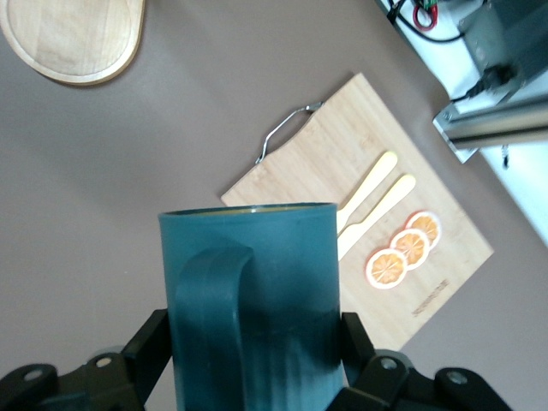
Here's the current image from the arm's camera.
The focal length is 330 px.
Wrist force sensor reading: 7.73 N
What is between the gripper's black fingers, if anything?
A teal mug is between the gripper's fingers.

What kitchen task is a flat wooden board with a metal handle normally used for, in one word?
cutting

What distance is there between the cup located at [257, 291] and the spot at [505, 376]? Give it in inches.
24.2

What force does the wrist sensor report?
7.73 N

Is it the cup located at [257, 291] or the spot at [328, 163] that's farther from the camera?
spot at [328, 163]

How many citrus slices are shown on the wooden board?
three

